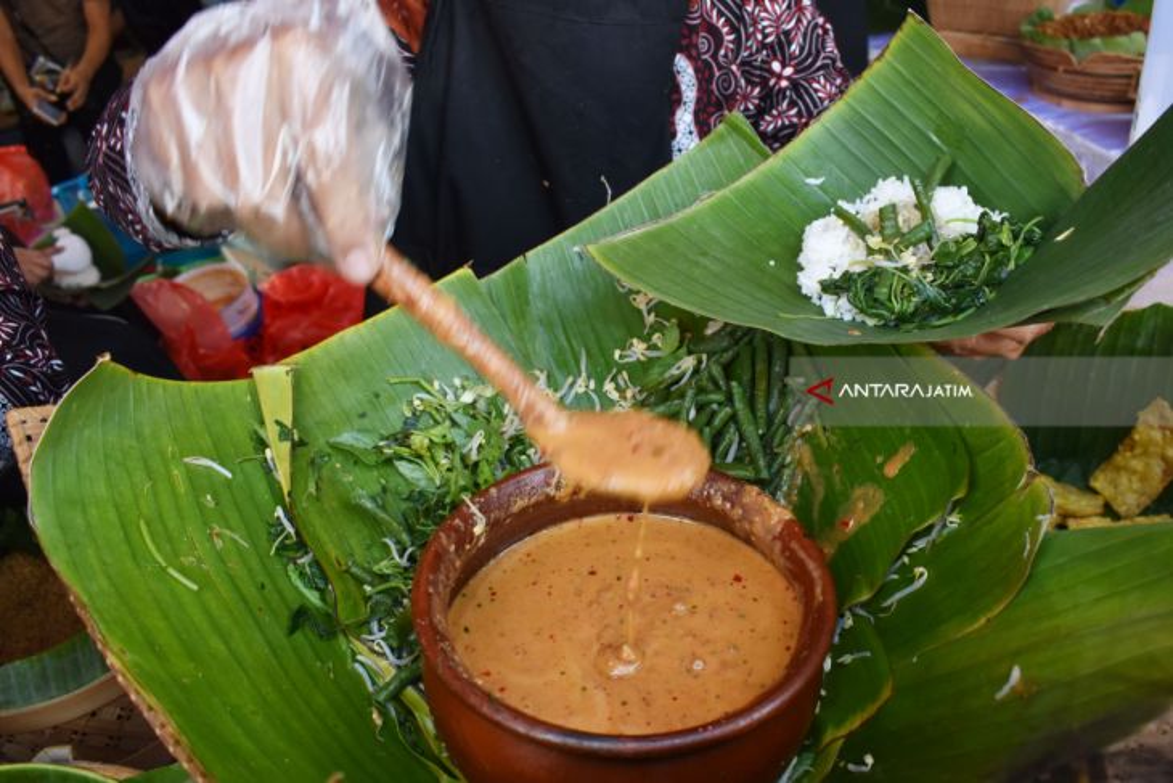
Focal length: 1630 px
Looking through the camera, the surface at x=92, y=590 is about 0.762 m away.
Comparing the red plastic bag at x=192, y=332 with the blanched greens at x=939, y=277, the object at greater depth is the red plastic bag.
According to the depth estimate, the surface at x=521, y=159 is 1.080 m from the camera.
